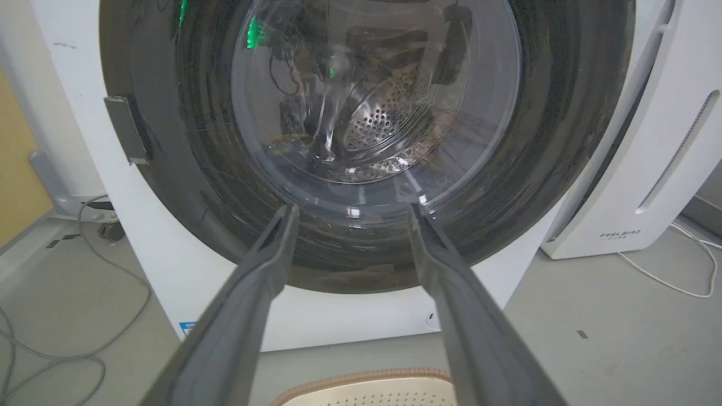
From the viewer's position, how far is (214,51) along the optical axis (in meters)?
0.245

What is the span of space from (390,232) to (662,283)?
92.3 cm

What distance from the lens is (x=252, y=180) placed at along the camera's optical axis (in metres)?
0.317

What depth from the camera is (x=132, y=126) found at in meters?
0.236

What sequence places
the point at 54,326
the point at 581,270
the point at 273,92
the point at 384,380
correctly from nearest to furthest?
the point at 273,92
the point at 384,380
the point at 54,326
the point at 581,270

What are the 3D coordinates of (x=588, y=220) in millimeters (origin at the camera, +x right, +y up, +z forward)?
(596, -67, 695)

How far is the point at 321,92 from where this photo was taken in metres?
0.321

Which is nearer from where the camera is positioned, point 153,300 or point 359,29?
point 359,29

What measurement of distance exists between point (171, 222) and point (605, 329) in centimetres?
90.0

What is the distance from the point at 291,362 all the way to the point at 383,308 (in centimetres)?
20.9

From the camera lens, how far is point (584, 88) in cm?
27.0

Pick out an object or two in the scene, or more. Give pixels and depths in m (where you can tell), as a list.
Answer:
- white appliance (649, 141): 0.570 m
- washing machine door (371, 112)

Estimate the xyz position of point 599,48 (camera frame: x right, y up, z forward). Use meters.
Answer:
(0.229, 0.138, 0.249)

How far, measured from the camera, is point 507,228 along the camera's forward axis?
356mm

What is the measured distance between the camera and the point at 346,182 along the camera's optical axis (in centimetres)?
37.8

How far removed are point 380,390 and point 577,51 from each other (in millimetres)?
471

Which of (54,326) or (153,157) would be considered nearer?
(153,157)

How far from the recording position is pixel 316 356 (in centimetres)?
52.8
